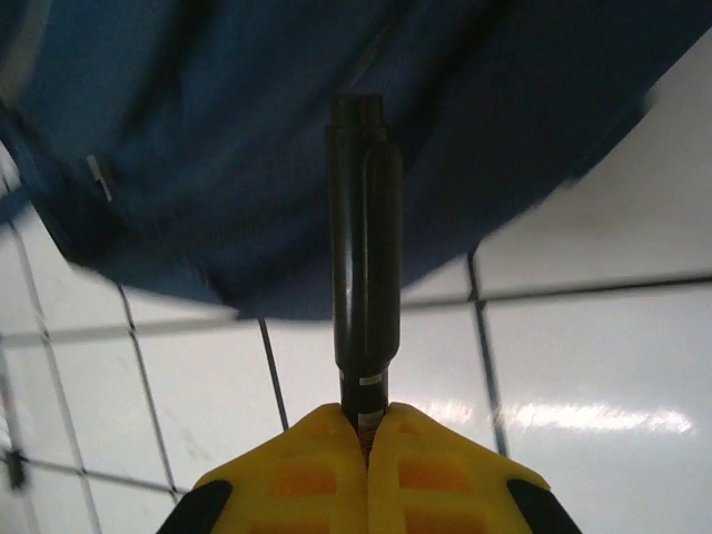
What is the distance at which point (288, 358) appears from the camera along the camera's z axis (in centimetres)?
20.0

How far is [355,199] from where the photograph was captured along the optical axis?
71 mm

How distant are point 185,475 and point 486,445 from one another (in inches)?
7.14

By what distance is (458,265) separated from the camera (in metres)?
0.155

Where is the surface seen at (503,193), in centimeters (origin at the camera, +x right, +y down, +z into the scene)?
(4.8, -2.5, 14.1)

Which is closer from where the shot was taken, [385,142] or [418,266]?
[385,142]

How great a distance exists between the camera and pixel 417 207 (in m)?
0.154

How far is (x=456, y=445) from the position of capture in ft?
0.237

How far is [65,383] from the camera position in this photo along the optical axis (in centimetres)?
30.0

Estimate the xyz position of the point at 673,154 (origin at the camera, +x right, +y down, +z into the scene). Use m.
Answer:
(0.088, -0.032, 0.120)

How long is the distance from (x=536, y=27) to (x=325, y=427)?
12.5 centimetres

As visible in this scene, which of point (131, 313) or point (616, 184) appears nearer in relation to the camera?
point (616, 184)

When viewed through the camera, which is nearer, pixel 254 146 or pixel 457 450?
pixel 457 450

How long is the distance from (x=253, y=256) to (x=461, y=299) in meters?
0.091

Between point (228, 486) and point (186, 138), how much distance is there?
0.167 meters

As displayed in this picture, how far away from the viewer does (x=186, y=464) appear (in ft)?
0.822

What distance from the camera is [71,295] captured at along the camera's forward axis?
27.6 cm
